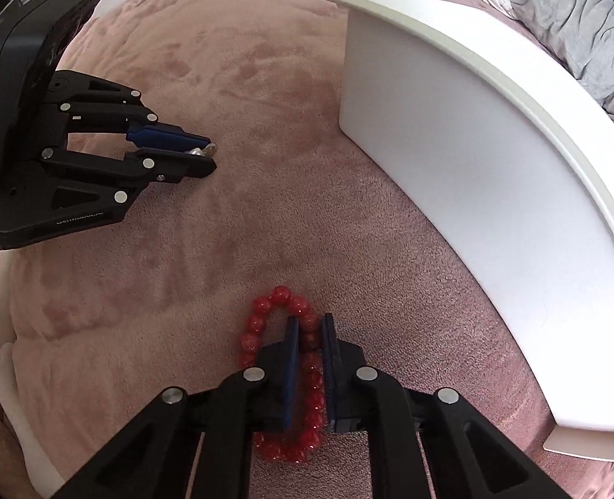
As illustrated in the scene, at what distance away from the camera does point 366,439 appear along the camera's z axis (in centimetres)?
9.3

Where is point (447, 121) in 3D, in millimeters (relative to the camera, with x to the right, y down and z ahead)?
(56, -51, 85)

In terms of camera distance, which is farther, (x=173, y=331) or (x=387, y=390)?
(x=173, y=331)

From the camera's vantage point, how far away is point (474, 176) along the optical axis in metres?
0.091

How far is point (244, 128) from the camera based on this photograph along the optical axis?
0.161 m

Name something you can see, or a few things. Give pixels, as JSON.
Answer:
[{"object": "red bead bracelet", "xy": [269, 326]}]

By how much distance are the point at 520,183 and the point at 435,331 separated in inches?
3.15

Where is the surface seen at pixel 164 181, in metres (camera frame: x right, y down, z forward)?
(-0.084, -0.040, 0.136)

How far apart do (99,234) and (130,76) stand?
190 mm

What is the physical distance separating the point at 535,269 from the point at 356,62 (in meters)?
0.128

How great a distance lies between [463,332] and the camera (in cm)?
11.4

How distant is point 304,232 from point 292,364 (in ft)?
0.242

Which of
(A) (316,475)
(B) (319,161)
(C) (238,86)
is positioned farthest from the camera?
(C) (238,86)

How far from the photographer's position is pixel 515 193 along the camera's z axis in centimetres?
7.4

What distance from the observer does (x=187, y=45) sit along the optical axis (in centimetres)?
20.0

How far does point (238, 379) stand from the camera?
0.240ft

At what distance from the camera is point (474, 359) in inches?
4.24

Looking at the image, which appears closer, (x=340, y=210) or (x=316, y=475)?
(x=316, y=475)
